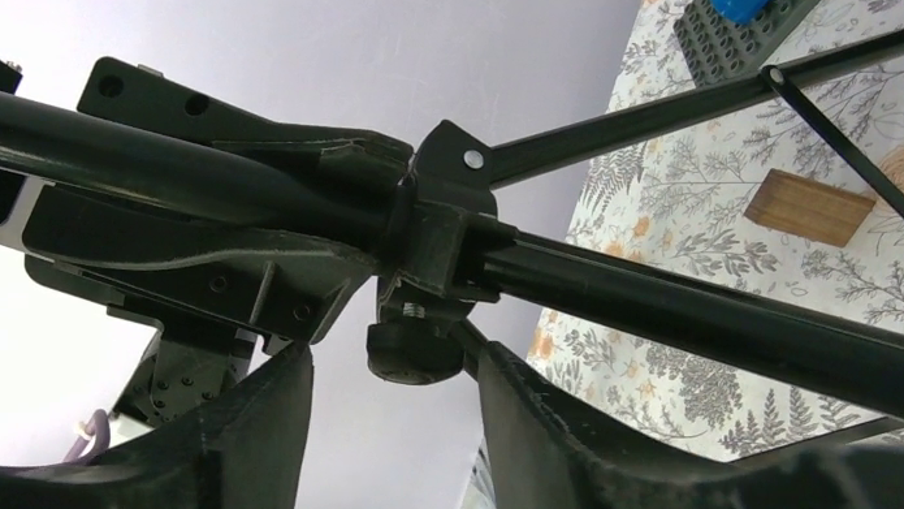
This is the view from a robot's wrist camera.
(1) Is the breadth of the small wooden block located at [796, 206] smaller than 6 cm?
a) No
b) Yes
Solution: b) Yes
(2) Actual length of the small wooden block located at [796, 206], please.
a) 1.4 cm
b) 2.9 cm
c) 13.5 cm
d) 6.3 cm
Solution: d) 6.3 cm
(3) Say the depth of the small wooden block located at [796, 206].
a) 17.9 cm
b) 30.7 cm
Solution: b) 30.7 cm
